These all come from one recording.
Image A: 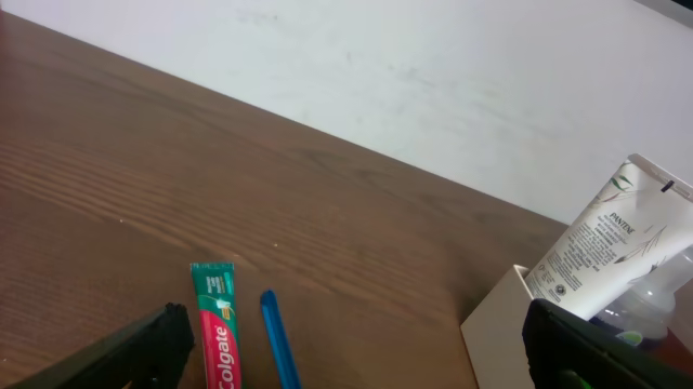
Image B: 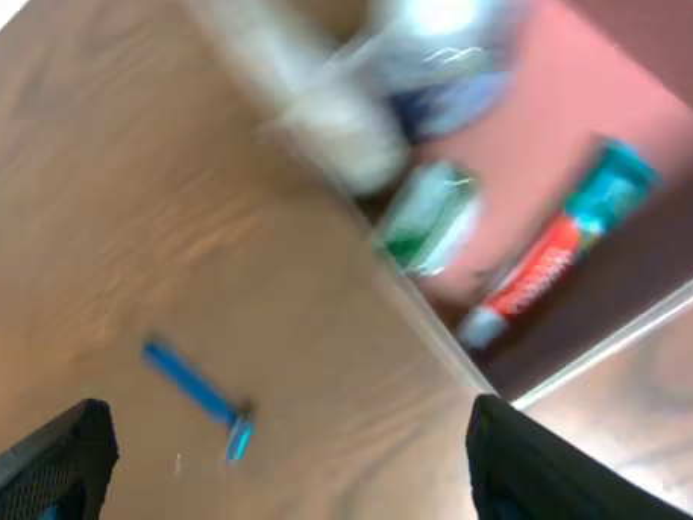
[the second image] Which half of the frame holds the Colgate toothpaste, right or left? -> right
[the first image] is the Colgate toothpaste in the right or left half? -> left
